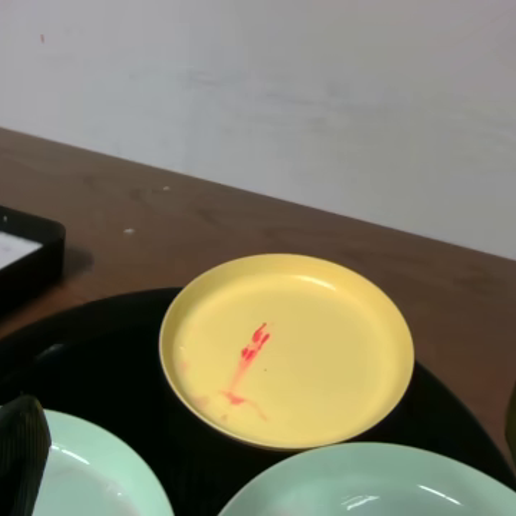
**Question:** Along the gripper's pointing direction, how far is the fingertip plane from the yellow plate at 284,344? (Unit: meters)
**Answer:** 0.223 meters

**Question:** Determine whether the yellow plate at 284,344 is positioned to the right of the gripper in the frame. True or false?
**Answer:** True

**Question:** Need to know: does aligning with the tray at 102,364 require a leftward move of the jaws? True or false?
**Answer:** True

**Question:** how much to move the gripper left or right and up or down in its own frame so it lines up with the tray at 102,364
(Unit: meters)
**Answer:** Left: 0.118 meters, down: 0.141 meters

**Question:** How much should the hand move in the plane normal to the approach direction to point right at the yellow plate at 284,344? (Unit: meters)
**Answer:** Right: 0.015 meters, down: 0.138 meters

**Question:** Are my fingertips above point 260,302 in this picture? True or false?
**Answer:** False

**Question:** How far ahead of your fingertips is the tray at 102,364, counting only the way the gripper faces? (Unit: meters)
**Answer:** 0.201 meters

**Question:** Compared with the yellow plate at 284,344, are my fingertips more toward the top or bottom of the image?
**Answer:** Bottom

